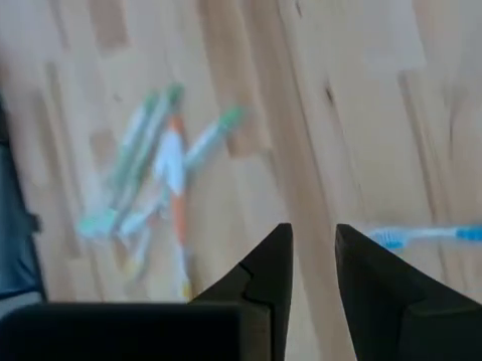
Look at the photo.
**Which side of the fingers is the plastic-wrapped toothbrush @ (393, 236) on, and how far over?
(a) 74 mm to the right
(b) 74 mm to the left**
(a) 74 mm to the right

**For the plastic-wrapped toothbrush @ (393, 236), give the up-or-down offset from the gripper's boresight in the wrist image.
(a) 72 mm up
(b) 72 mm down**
(b) 72 mm down

